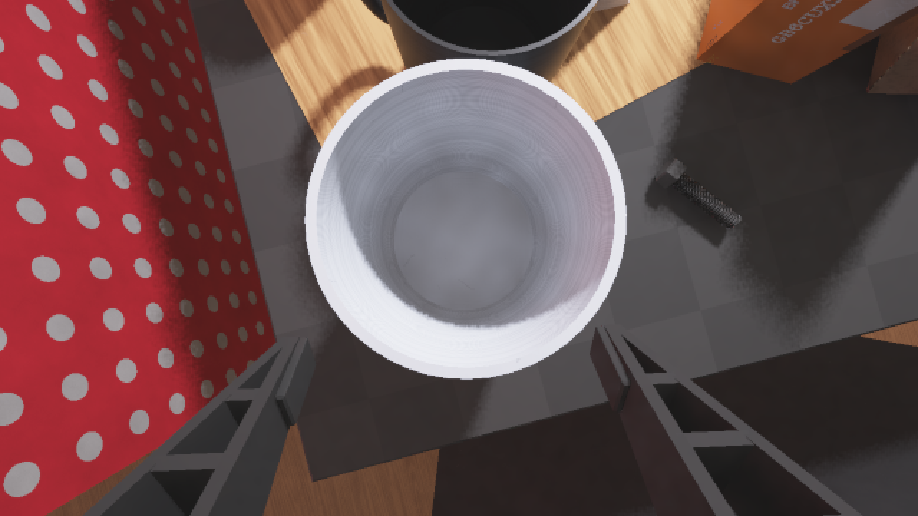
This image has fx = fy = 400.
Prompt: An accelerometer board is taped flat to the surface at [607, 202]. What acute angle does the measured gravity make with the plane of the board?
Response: 3 deg.

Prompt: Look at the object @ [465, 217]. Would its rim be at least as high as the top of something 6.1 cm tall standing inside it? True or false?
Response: True.

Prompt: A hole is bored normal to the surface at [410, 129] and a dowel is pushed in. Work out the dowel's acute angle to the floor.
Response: 2 deg.

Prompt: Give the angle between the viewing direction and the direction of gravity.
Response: 1 deg.

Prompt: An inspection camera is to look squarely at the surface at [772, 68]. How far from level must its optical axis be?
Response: 0 deg.

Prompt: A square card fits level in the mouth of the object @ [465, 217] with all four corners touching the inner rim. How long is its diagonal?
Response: 9.0 cm.

